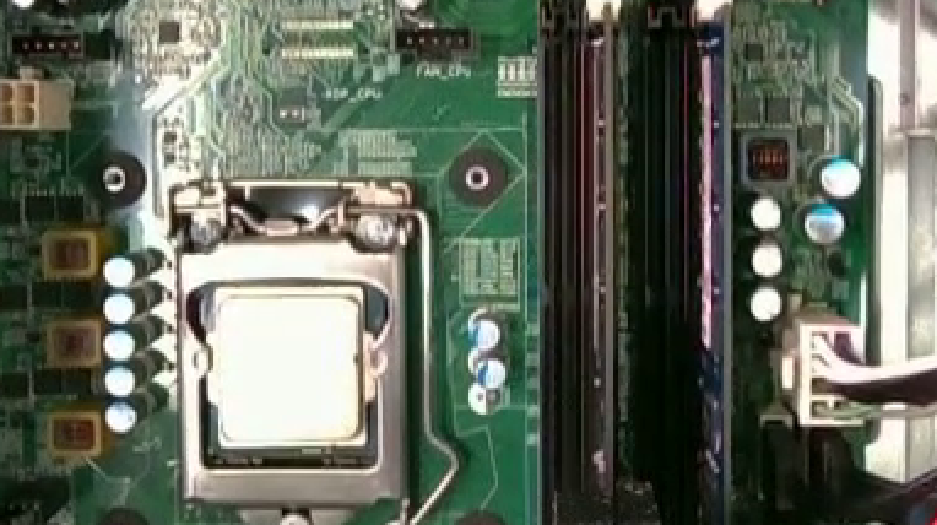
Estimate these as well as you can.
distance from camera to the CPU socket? approx. 0.194 meters
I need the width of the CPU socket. approx. 0.045 meters
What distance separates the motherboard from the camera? approx. 0.200 meters
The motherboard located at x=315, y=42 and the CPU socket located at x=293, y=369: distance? approx. 0.066 meters
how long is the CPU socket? approx. 0.066 meters
